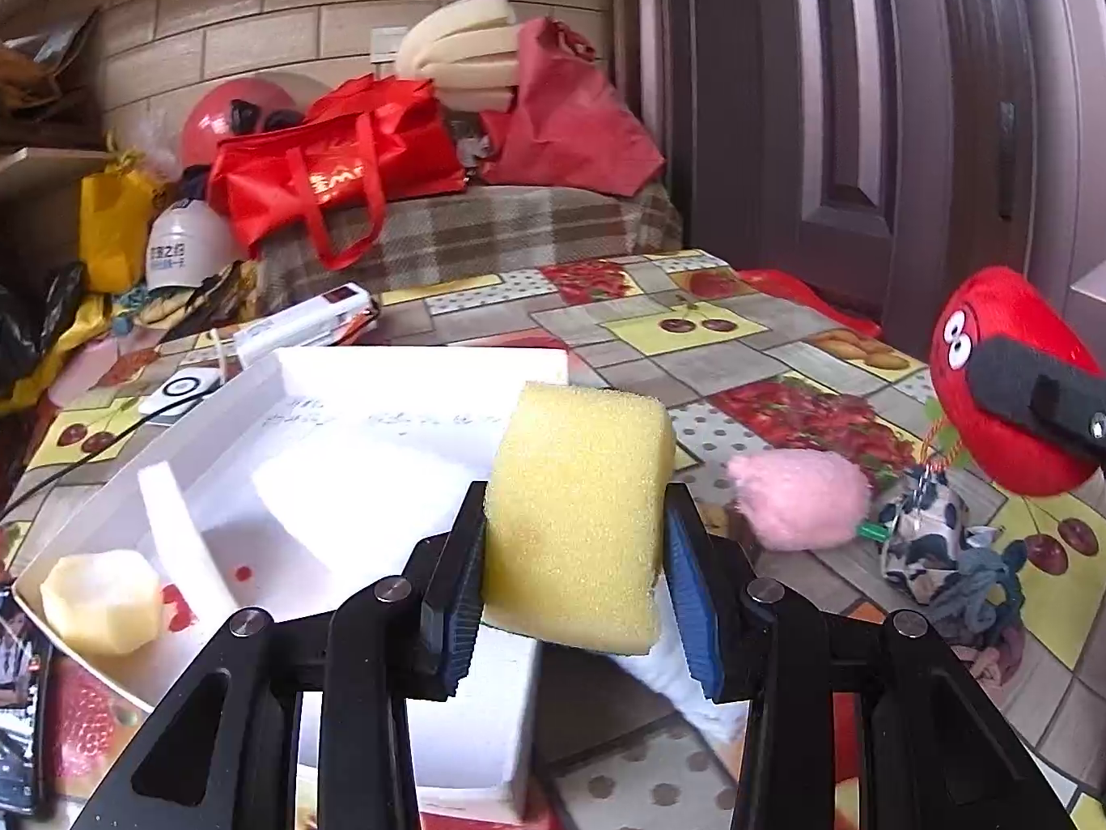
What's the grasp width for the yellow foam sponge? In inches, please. 1.5
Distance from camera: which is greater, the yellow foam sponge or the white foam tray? white foam tray
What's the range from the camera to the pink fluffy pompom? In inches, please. 8.2
